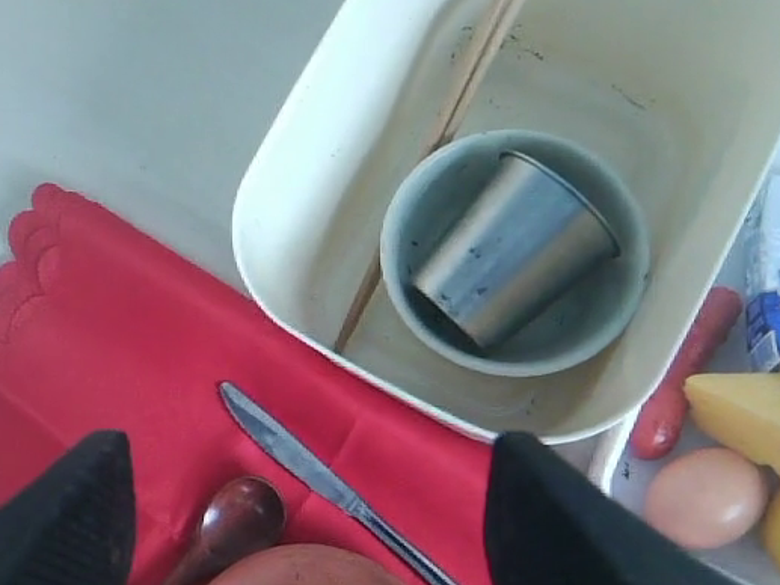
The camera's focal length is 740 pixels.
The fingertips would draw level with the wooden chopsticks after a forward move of 36.2 cm.
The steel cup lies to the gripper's right.
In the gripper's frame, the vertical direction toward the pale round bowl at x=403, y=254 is down.
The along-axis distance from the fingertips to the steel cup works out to 22.9 cm.
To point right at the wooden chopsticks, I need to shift 9.6 cm right and 2.5 cm up.
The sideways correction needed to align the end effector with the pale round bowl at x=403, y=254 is 5.2 cm right.
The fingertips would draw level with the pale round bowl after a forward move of 26.9 cm.
